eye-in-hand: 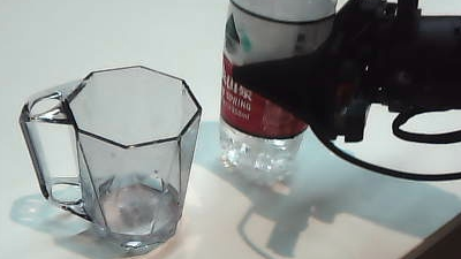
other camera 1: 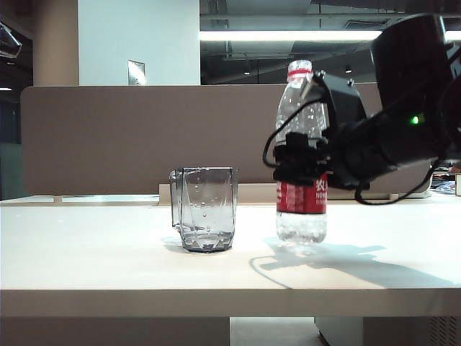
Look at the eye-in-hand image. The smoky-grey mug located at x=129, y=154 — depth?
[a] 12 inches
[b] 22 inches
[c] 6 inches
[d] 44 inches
a
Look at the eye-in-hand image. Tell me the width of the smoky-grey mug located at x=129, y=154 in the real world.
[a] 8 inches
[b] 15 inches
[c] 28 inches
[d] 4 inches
d
